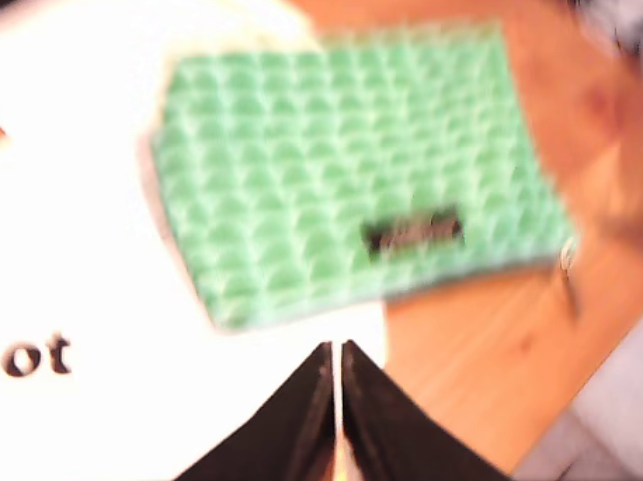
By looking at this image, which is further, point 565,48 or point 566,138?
point 565,48

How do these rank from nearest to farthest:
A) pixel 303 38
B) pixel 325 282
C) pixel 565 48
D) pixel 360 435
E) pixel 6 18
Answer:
pixel 360 435 → pixel 325 282 → pixel 6 18 → pixel 303 38 → pixel 565 48

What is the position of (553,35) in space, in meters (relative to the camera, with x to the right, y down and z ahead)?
(0.187, -0.165, 0.511)

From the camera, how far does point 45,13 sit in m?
0.356

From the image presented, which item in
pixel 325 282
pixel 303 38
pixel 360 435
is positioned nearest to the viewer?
pixel 360 435

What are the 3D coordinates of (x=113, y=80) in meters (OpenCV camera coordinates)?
(-0.114, -0.088, 0.345)

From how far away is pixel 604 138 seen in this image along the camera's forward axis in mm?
456

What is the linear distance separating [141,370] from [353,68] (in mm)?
191

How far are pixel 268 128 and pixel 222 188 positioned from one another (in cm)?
4.2

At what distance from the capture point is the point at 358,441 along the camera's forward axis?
10.1cm

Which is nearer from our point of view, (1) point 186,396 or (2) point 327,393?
(2) point 327,393

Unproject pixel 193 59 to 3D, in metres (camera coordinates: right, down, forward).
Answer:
(-0.060, -0.085, 0.295)

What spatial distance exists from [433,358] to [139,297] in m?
0.143

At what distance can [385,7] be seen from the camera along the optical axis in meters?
0.463

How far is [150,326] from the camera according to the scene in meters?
0.278

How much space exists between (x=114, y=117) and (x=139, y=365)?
138 mm

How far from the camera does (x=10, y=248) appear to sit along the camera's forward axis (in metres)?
0.277

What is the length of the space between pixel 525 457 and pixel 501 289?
90mm

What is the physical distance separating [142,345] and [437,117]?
0.642ft

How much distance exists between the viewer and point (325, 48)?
33.7 cm

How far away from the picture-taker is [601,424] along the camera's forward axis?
324 millimetres

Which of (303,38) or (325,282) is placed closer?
(325,282)

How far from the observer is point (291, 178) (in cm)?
31.4
